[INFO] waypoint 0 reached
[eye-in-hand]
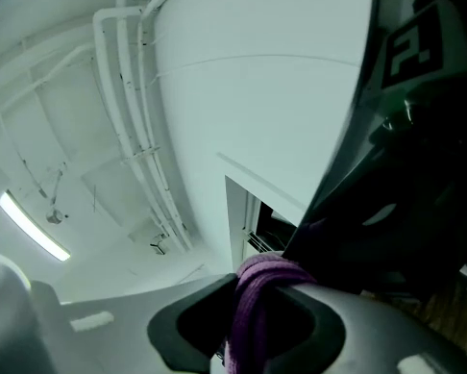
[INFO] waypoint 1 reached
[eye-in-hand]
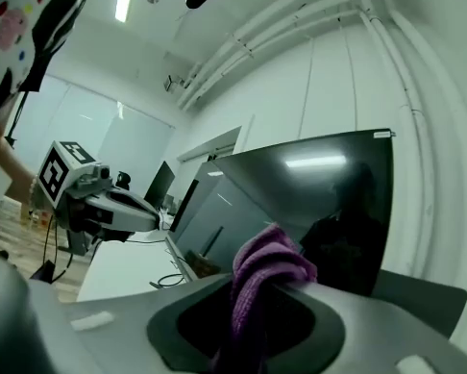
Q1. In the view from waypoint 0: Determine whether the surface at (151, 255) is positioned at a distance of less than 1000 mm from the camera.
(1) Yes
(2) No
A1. 2

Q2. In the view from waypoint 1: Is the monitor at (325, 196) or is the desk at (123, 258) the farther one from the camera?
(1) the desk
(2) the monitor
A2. 1

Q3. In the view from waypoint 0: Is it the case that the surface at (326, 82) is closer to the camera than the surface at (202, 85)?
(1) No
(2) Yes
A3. 2

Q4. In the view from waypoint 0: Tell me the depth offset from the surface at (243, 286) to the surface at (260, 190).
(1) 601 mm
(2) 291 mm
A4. 1

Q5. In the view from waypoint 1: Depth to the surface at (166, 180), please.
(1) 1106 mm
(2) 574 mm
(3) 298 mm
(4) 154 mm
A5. 1

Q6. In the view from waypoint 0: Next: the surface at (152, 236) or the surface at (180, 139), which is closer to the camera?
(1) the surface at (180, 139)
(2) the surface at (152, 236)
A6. 1

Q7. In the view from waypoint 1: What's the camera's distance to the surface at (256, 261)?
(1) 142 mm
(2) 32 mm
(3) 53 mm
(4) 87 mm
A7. 4

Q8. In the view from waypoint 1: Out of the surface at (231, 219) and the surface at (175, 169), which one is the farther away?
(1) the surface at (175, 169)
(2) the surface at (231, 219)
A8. 1

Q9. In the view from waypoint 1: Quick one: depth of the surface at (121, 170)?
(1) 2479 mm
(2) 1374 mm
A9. 1

